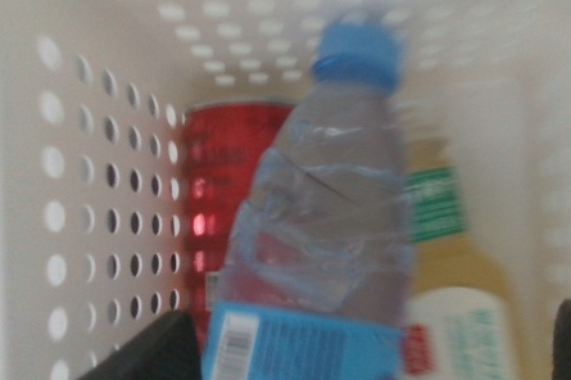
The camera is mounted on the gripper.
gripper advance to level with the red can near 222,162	152 millimetres
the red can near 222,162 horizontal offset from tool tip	65 millimetres left
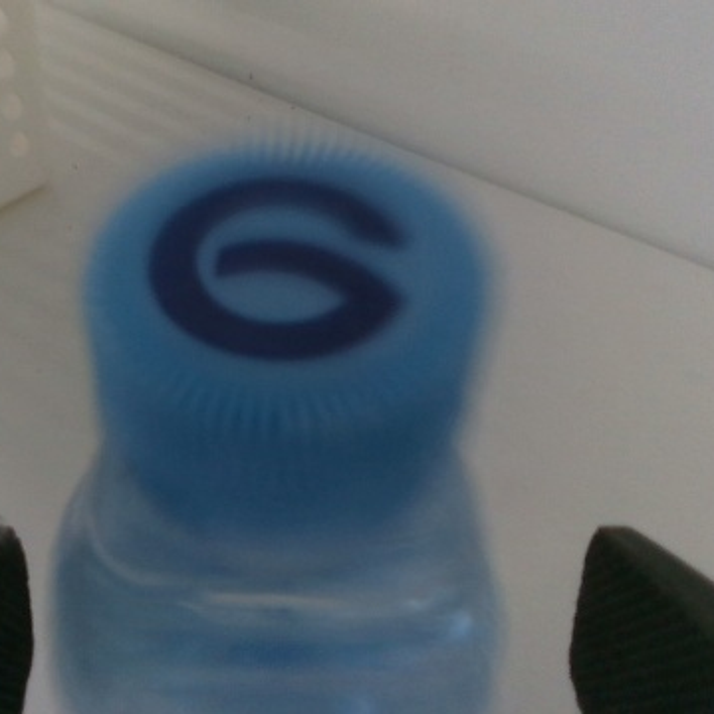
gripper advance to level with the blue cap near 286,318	202 millimetres
